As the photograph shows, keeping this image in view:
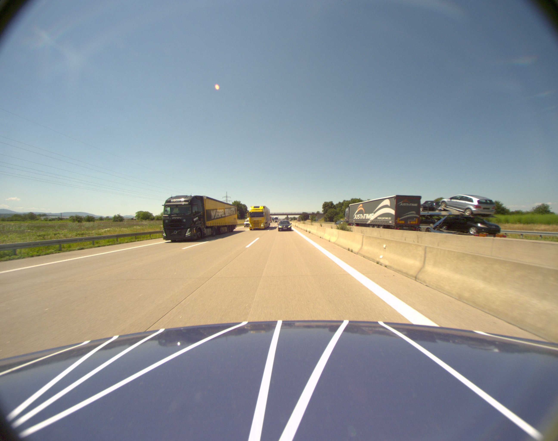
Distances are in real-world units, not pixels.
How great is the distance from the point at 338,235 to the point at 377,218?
48.9 ft

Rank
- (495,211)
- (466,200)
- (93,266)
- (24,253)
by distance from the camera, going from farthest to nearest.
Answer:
(466,200) → (495,211) → (24,253) → (93,266)

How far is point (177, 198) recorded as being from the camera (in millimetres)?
16149

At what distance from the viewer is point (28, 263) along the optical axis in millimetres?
8940

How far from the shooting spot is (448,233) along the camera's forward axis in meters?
18.5

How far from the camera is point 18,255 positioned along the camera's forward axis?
982 cm

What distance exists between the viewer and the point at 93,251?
12.1m

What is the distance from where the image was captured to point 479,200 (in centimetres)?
1616

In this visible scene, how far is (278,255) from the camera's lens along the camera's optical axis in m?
8.93

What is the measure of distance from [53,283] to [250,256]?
20.5 ft

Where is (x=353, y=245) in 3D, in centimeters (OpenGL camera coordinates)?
(336, -102, -893)

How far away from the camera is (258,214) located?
33040 mm

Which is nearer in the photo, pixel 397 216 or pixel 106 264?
pixel 106 264

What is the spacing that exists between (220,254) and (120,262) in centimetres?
412

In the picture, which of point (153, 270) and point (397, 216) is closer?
point (153, 270)

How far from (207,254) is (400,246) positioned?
9.24 metres

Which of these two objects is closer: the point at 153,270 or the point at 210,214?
the point at 153,270

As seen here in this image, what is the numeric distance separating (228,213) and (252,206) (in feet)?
27.4

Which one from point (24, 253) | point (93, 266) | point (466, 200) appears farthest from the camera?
point (466, 200)

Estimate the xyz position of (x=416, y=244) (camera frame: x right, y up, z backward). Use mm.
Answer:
(5573, -905, -8014)

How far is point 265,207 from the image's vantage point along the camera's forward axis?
111 feet

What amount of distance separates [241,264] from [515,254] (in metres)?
7.64

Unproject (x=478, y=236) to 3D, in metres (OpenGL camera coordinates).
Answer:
(16.10, -1.15, -15.89)
